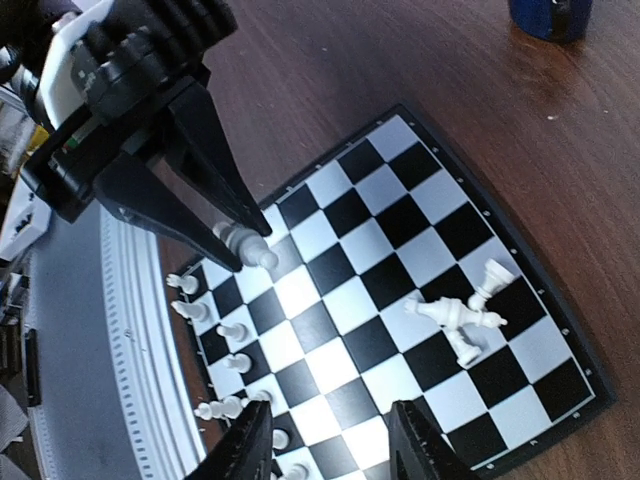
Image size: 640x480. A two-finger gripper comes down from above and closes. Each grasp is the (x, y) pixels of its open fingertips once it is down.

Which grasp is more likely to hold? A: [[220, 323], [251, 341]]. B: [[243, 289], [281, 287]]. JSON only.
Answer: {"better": "A", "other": "misses"}

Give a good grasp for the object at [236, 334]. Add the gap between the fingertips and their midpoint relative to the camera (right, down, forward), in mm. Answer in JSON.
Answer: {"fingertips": [[222, 337], [248, 327]], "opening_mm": 29, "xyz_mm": [-74, 78, 266]}

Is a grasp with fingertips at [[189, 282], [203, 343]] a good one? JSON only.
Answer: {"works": false, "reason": "blocked"}

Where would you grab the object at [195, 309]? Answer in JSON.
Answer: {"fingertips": [[186, 328], [208, 293]]}

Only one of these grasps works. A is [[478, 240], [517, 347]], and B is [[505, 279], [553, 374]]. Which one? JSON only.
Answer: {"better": "A", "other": "finger_hits_object"}

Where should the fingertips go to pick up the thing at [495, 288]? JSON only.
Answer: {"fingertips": [[416, 333], [524, 277]]}

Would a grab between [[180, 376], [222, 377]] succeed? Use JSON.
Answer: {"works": false, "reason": "misses"}

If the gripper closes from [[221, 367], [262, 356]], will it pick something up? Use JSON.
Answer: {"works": true}

